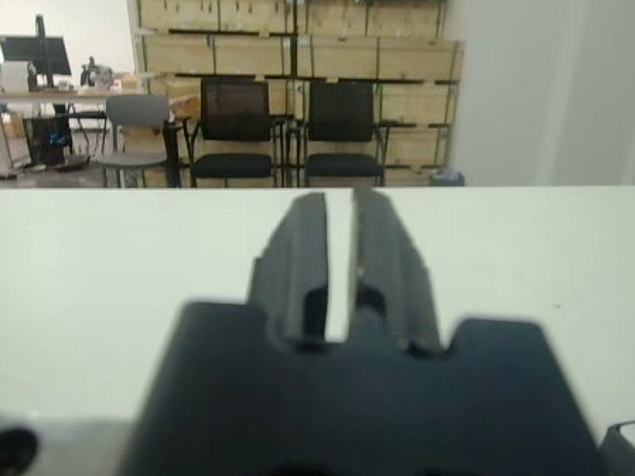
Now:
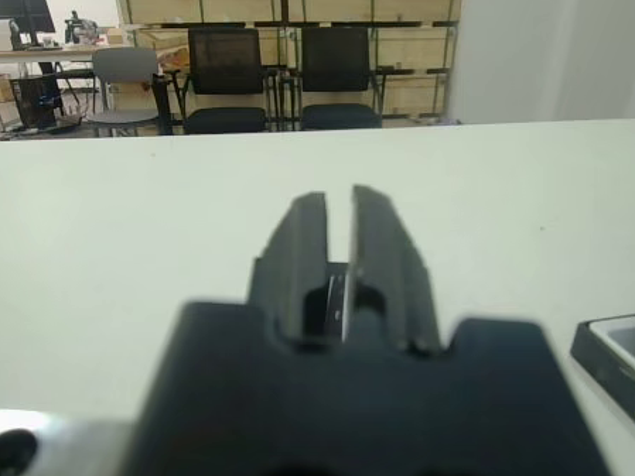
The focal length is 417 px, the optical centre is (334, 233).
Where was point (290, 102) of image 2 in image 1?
[296, 150]
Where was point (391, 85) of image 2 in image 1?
[393, 137]
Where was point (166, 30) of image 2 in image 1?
[179, 79]
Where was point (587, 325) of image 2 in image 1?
[618, 429]
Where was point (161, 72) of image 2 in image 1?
[172, 119]
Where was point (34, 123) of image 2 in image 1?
[43, 160]
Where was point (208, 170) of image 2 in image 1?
[217, 227]
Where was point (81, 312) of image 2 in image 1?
[82, 388]
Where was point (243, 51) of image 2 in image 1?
[253, 101]
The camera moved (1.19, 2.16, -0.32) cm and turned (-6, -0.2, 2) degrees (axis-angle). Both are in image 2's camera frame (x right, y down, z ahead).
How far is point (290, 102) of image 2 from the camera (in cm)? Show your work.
Same point in image 1: (296, 150)
Lens distortion: small
With the camera's turn undone = (296, 150) rotated by (6, 0.2, -2) degrees = (293, 105)
Parallax in x = 293 - 290 = 3 px, too small to triangulate
Depth by eye: about 280.9 cm
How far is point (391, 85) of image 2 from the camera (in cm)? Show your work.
Same point in image 1: (393, 137)
Lens distortion: small
With the camera's turn undone = (393, 137) rotated by (6, 0.2, -2) degrees = (392, 88)
Parallax in y = 88 - 85 = 3 px, too small to triangulate
Depth by eye: about 309.0 cm
